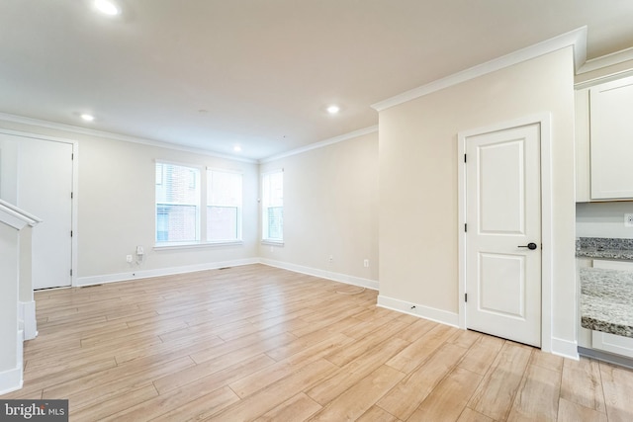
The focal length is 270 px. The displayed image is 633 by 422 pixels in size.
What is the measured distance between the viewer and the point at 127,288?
437cm

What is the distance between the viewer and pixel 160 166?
535 cm

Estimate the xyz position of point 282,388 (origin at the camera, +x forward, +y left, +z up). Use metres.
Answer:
(1.82, 0.23, -1.21)

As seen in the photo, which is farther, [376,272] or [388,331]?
[376,272]

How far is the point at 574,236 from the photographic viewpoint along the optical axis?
7.13 feet

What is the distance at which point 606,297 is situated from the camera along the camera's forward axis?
0.80m

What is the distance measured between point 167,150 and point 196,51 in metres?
3.55

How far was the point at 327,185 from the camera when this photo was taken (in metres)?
5.15

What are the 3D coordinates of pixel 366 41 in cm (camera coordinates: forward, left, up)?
(227, -42, 144)

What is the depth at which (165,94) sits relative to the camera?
3.25 m

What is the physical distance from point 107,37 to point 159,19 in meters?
0.58

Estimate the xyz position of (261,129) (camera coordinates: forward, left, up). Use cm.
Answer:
(454, 93, 137)

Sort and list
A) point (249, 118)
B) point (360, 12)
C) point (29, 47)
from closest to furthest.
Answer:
point (360, 12)
point (29, 47)
point (249, 118)

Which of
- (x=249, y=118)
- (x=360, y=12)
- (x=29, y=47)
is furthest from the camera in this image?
(x=249, y=118)

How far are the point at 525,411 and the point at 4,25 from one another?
14.9 ft

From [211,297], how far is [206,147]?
10.8ft

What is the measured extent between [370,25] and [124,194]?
197 inches

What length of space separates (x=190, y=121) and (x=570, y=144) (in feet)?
14.9

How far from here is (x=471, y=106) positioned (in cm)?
273

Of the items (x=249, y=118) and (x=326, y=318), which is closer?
(x=326, y=318)

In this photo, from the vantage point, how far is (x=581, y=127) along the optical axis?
233 centimetres

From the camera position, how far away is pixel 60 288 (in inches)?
170

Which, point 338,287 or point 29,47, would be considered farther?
point 338,287
